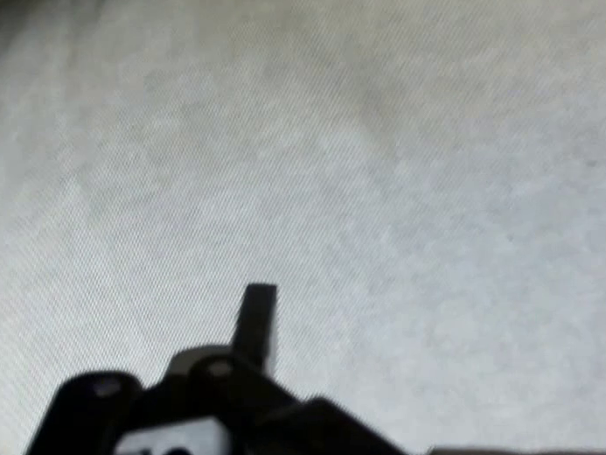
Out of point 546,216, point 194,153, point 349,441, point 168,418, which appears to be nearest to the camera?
point 349,441

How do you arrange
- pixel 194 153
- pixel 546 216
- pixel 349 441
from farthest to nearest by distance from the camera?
1. pixel 194 153
2. pixel 546 216
3. pixel 349 441

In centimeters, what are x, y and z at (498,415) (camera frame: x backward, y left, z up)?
(-25.0, -7.7, -7.5)

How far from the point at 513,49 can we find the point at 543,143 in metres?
0.033

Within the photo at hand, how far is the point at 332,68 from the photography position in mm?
238

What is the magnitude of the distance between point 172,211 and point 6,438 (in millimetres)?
185

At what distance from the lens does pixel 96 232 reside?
0.293 m

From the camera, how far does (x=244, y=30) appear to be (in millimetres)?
246

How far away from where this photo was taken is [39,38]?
0.287 m

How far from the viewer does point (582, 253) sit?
0.733 feet

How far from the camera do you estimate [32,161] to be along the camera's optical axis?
0.980 feet

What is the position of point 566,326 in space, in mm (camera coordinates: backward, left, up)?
(-232, -96, -36)

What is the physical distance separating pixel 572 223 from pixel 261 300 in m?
0.131

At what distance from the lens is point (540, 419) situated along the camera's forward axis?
245 millimetres

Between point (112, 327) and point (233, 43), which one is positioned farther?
point (112, 327)

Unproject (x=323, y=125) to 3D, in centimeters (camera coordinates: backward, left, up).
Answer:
(-24.4, -0.8, 3.8)

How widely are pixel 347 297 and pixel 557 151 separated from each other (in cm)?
9.6

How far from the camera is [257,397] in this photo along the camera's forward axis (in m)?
0.105

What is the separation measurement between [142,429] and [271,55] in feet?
0.562

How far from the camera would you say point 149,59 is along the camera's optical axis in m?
0.264

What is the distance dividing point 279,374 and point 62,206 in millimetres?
126

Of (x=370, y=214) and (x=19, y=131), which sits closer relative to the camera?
(x=370, y=214)

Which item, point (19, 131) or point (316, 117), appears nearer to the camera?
point (316, 117)
